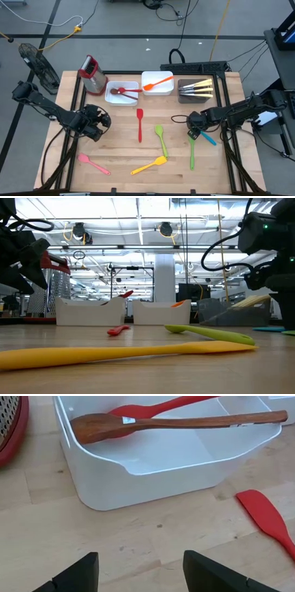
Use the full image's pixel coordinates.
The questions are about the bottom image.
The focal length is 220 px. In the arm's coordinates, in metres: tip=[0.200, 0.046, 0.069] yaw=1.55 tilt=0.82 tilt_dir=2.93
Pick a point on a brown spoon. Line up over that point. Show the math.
Brown spoon: at (172, 424)
Spot straight below the gripper: (111, 586)
Gap right in the image ≈ 0.054 m
Gap up in the image ≈ 0.153 m
Image right, in the arm's axes = (cos(yaw), sin(yaw)) = (cos(1.55), sin(1.55)) = (0.021, 1.000)
Image up, in the arm's axes = (-sin(yaw), cos(yaw)) = (-1.000, 0.021)
Move = gap right × image right + gap up × image up = 0.054 × (0.021, 1.000) + 0.153 × (-1.000, 0.021) = (-0.152, 0.057) m
Goal = tip + move = (0.200, 0.046) + (-0.152, 0.057) = (0.048, 0.103) m
Distance to move = √((-0.152)² + 0.057²) = 0.162 m
Lined up already (within 0.02 m)? 0.162 ≥ 0.02, so no
